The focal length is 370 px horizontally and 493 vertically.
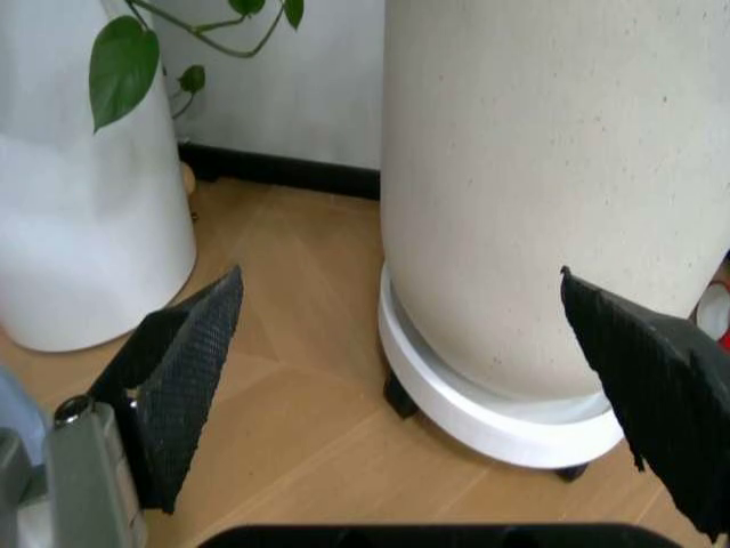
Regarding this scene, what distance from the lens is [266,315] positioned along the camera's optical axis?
703 mm

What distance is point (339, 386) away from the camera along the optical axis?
1.991ft

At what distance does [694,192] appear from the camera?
0.938 feet

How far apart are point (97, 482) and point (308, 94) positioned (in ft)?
2.952

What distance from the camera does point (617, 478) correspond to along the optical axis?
0.520 metres

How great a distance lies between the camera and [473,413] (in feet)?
1.504

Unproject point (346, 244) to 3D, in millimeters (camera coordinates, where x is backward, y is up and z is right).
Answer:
(-842, 56, -34)

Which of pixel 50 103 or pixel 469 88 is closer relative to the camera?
pixel 469 88

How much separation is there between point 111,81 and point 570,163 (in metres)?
0.447

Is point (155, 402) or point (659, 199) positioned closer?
point (155, 402)

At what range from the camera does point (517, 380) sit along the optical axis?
0.415 meters

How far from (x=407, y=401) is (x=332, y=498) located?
0.494 ft

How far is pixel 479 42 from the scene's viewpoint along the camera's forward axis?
0.292 m

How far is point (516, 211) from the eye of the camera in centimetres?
32.4

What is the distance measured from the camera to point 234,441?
1.782 ft

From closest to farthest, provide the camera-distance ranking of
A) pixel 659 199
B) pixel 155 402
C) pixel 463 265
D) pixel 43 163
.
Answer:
pixel 155 402
pixel 659 199
pixel 463 265
pixel 43 163

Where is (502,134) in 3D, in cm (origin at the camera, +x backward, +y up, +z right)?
(-30.5, 9.0, 11.8)

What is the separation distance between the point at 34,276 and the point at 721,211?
836mm

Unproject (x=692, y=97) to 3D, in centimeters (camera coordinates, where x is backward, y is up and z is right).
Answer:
(-25.1, 9.3, 22.9)

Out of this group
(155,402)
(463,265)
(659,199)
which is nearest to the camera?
(155,402)

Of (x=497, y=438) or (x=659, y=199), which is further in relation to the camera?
(x=497, y=438)

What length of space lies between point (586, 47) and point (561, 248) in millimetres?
123

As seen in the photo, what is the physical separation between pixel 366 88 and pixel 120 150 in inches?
20.15
